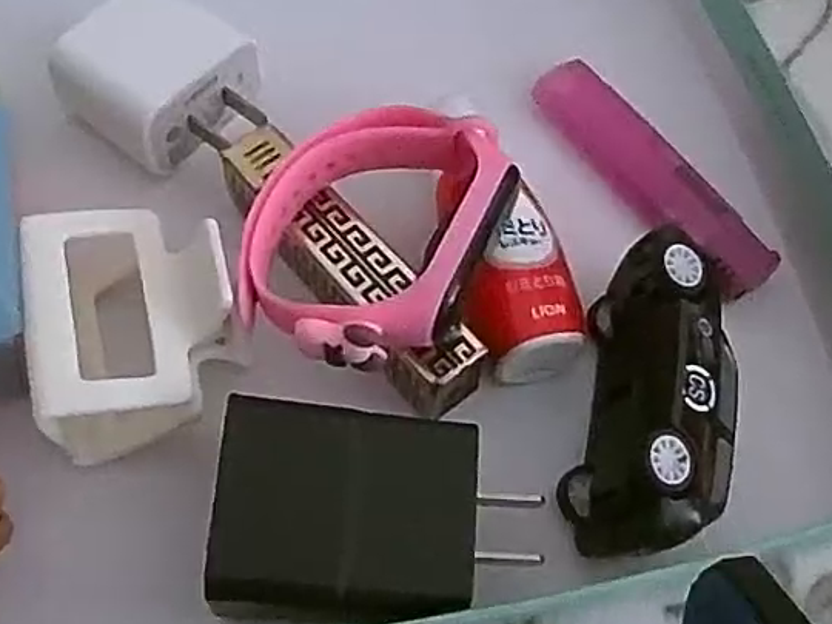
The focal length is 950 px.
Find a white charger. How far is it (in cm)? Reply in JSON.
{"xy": [151, 76], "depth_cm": 23.7}
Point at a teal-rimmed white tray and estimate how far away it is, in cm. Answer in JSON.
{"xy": [772, 76], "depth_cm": 22.4}
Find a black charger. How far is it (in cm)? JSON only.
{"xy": [345, 529], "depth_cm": 17.5}
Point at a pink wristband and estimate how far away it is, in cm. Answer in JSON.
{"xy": [361, 228], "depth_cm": 20.7}
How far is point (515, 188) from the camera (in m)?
0.20
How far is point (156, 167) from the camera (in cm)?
24.5
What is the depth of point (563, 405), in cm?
21.1
